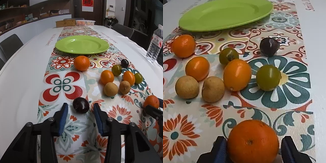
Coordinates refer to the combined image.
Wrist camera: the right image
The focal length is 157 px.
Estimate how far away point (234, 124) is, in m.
0.154
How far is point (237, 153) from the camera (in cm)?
10.9
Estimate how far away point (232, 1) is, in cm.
37.2
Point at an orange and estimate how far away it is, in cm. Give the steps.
Location: (253, 143)
Edge pixels: (226, 145), (279, 145)
Span in the image = 279 − 226 = 53 px
True span ≈ 4.0 cm
Distance = focal length × true span / span in the image = 157 × 4.0 / 53 = 11.8 cm
